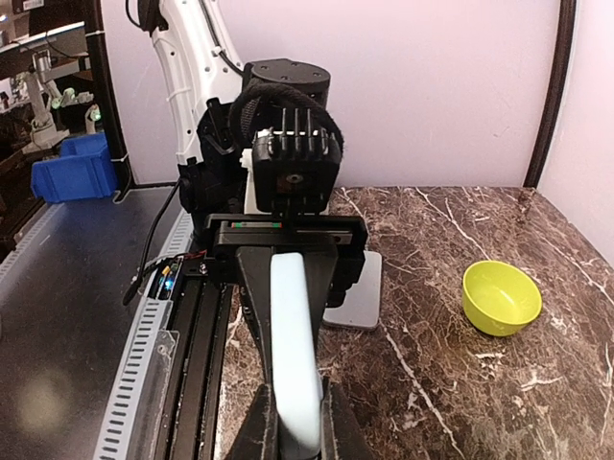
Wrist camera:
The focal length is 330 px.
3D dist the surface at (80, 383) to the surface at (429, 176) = 769 millimetres
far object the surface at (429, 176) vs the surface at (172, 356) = the surface at (429, 176)
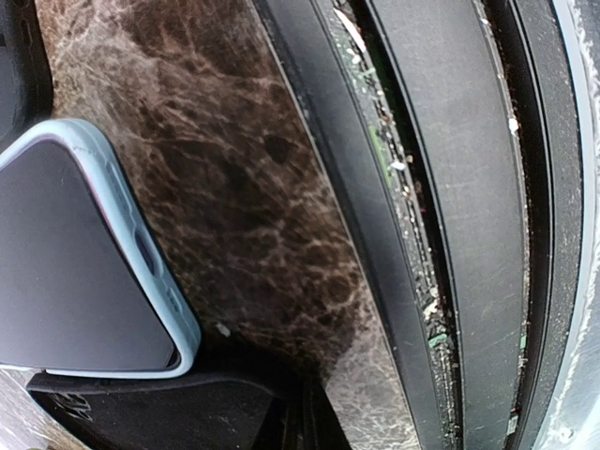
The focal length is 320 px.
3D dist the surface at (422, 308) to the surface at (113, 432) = 152 millimetres
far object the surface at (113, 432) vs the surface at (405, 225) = the surface at (113, 432)
